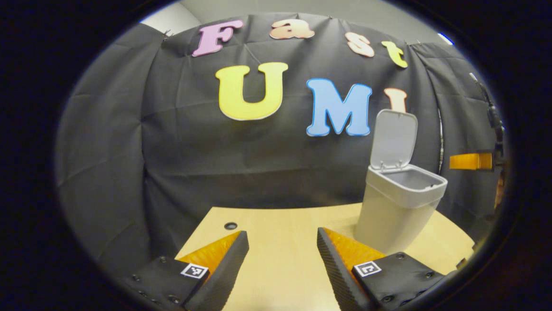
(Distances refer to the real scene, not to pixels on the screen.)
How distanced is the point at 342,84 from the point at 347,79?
70 mm

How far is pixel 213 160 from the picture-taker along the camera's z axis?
86.0 centimetres

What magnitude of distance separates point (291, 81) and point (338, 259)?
952mm

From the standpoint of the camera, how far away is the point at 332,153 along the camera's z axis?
880 mm

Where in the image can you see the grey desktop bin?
(395, 212)

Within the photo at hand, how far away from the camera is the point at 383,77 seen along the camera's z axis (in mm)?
795

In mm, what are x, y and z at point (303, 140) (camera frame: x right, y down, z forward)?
(159, -99, 864)

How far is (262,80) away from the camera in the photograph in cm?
81.0

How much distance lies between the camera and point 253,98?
826 mm

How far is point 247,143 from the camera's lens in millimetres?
856

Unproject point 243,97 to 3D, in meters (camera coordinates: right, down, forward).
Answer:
(-0.190, -0.386, 0.822)

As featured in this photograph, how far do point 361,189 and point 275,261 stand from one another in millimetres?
795

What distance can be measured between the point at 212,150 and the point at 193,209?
506 millimetres

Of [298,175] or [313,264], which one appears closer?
[313,264]

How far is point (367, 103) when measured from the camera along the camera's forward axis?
0.832 m

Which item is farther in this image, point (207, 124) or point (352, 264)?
point (207, 124)

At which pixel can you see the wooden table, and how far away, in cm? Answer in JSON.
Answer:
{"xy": [281, 270], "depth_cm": 37.9}

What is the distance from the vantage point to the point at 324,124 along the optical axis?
85.5cm

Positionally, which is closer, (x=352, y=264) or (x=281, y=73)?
(x=352, y=264)
